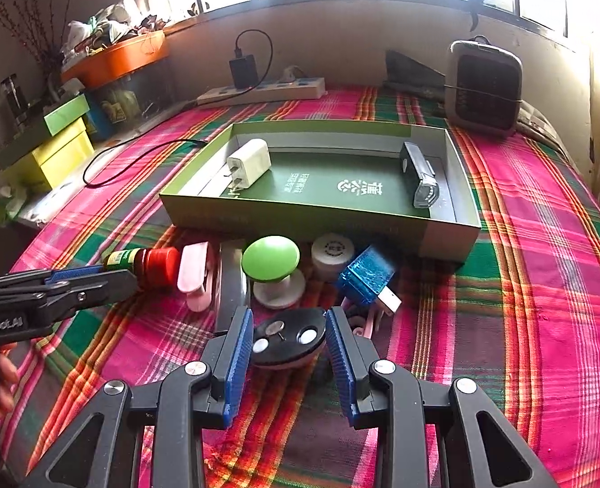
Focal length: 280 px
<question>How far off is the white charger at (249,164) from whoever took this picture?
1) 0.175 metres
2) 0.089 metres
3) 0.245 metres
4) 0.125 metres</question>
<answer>3</answer>
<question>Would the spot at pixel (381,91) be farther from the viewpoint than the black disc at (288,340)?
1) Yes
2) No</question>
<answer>1</answer>
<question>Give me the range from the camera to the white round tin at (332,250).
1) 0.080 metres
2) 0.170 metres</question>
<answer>2</answer>
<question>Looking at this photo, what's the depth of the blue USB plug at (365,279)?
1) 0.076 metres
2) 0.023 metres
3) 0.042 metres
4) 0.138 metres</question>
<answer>4</answer>
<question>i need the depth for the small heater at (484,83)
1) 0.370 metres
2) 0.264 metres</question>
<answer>2</answer>
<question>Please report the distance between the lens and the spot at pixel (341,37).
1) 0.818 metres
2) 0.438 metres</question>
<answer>2</answer>
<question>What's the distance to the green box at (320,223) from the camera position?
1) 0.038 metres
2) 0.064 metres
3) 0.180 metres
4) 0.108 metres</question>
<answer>3</answer>
